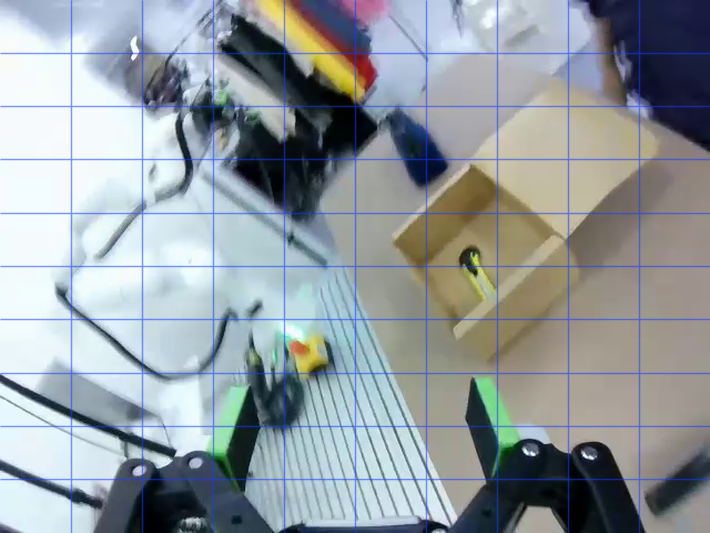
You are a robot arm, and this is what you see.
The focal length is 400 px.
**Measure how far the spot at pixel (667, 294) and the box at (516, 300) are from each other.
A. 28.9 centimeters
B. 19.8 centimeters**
B

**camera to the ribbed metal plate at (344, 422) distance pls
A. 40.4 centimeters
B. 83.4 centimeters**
B

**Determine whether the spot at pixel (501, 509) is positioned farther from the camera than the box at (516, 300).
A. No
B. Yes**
A

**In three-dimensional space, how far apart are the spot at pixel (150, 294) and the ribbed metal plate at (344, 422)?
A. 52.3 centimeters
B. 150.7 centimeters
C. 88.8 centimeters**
A

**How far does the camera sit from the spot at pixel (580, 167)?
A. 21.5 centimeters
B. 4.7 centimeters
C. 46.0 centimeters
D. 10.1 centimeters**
C

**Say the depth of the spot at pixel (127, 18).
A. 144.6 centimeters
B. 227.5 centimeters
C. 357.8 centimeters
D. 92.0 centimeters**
C

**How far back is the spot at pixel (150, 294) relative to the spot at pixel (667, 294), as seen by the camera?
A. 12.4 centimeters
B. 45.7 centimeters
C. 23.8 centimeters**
B

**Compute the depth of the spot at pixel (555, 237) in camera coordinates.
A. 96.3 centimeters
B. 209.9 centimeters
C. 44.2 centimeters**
C

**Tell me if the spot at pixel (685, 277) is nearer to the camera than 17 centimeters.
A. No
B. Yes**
A

